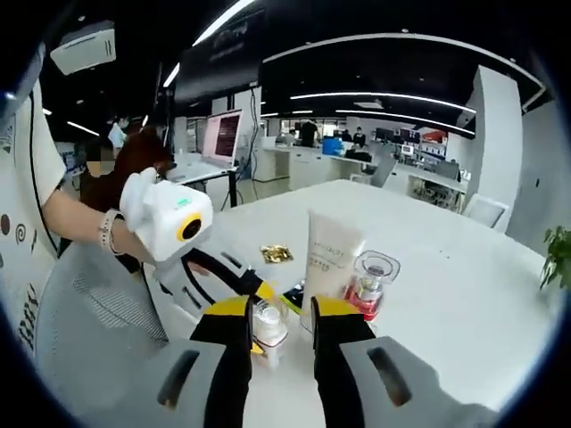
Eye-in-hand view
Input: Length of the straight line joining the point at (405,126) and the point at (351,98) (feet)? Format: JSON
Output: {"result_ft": 5.6}
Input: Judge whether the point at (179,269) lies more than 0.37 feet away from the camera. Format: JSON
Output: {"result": true}
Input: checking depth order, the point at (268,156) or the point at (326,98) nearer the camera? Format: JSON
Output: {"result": "point at (268,156)"}
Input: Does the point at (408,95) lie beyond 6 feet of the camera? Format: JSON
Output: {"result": true}
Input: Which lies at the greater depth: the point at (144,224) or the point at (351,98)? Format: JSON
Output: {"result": "point at (351,98)"}
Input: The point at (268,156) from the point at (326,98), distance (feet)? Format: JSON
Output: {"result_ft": 9.3}
